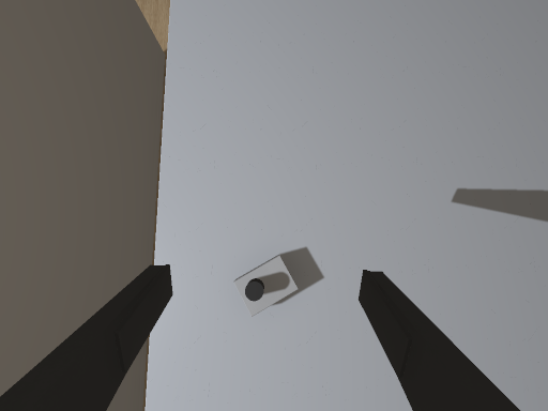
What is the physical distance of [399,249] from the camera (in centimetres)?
40.2

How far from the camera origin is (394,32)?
0.467 metres

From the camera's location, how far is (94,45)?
74.2 cm

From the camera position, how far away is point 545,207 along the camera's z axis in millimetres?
417

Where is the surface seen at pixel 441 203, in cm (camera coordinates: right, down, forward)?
(28.0, -0.3, 41.5)

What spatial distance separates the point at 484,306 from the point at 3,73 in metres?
0.958

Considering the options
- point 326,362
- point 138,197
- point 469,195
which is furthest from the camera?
point 138,197

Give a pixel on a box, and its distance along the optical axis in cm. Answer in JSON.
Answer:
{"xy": [272, 283], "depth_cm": 35.2}

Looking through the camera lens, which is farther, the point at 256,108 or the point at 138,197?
the point at 138,197

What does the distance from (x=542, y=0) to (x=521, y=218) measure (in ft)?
1.444

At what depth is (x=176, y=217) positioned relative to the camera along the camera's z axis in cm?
40.4

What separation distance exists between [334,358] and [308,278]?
0.121 metres

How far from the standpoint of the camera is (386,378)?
371 millimetres

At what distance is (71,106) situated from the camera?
25.64 inches

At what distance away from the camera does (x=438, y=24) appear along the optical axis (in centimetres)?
47.1

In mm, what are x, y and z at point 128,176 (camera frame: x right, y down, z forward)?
(-534, -108, 916)

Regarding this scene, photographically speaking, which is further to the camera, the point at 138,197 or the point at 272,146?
the point at 138,197

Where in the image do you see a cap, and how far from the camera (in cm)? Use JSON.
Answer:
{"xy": [255, 289], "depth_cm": 31.9}

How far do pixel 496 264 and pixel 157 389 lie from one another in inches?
21.89
